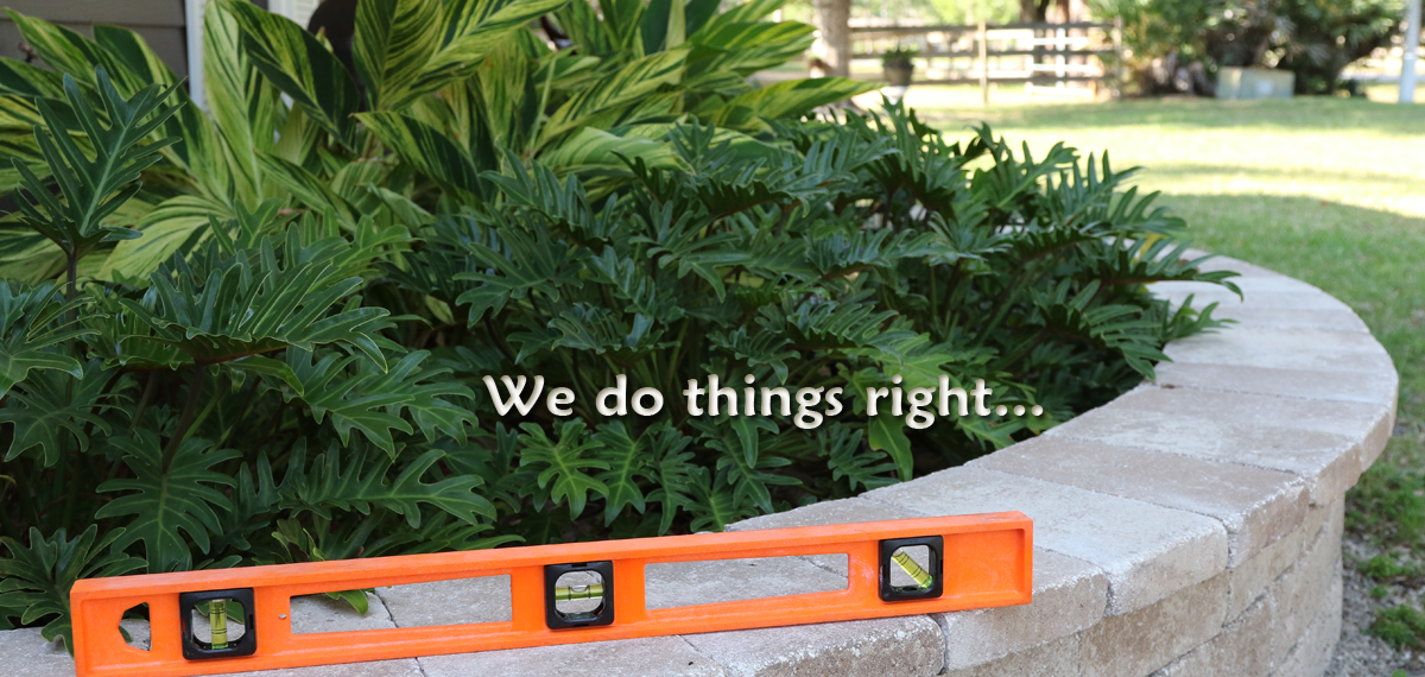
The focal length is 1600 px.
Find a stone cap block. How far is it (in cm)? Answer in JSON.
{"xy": [1083, 527], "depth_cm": 121.4}
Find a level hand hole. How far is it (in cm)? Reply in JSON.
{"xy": [406, 606], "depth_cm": 111.4}
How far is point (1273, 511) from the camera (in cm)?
126.7
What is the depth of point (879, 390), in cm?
145.0
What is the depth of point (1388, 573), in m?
1.684
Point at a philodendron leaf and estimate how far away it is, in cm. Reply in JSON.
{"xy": [254, 302], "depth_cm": 113.7}
